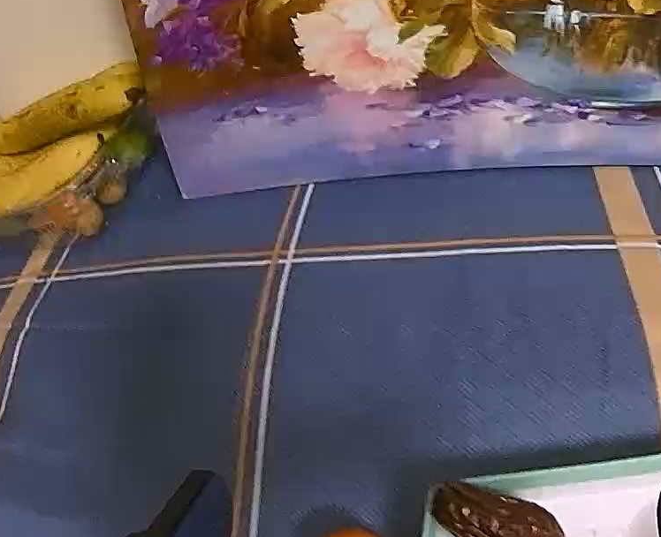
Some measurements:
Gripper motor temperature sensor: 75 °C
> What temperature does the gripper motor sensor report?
The gripper motor sensor reports 75 °C.
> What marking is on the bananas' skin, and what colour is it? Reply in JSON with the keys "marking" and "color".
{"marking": "spots", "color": "brown"}
> How far does the camera sit from point (135, 162)?
Measured from the camera, point (135, 162) is 41.3 centimeters away.
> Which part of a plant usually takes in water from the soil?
The roots
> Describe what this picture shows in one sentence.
A table with a blue checked cloth holds a floral painting, some bananas and other fruit at the left, and a pale tray with a dark brown wrinkled object in it at the bottom right.
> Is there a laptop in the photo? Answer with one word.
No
> Between the blue plaid tablecloth at (444, 336) and point (109, 90), how far is it?
Measured in 3D, the distance from point (109, 90) to the blue plaid tablecloth at (444, 336) is 28.6 centimeters.
> Given point (627, 469) and the blue plaid tablecloth at (444, 336), return the one closer to the camera.
When point (627, 469) and the blue plaid tablecloth at (444, 336) are compared by distance to the camera, the closer is point (627, 469).
